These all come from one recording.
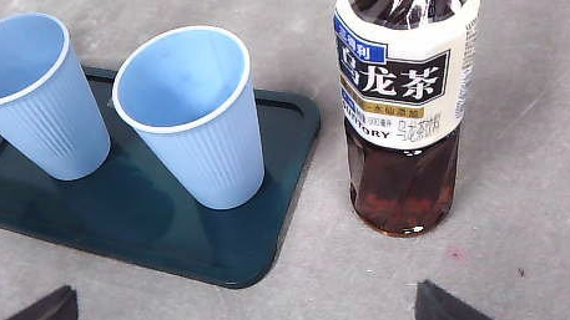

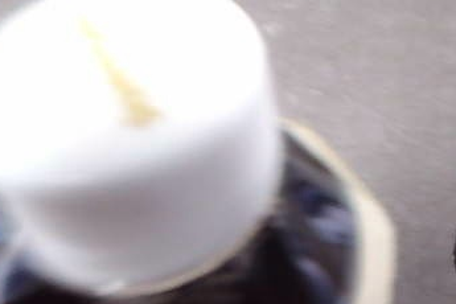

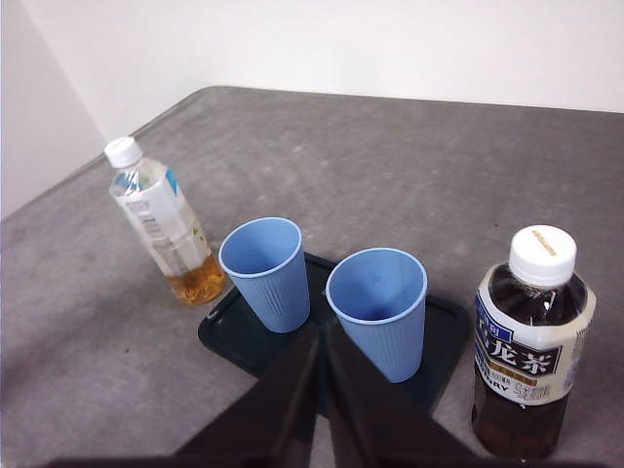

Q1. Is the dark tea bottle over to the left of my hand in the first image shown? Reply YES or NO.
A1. NO

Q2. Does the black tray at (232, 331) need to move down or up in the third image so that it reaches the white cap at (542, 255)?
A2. up

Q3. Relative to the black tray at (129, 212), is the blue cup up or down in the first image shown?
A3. up

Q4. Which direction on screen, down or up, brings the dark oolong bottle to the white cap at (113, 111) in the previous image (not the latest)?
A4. up

